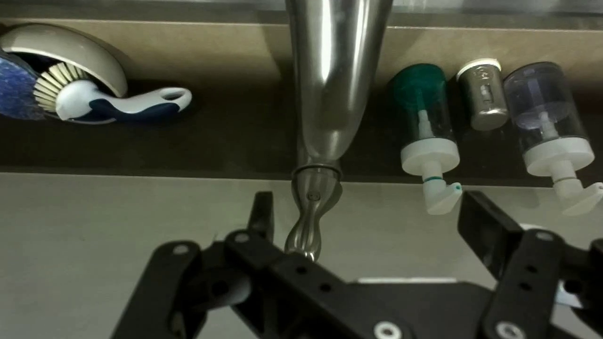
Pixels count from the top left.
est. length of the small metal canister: 7.9 cm
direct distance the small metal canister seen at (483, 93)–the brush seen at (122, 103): 39.7 cm
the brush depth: 39.0 cm
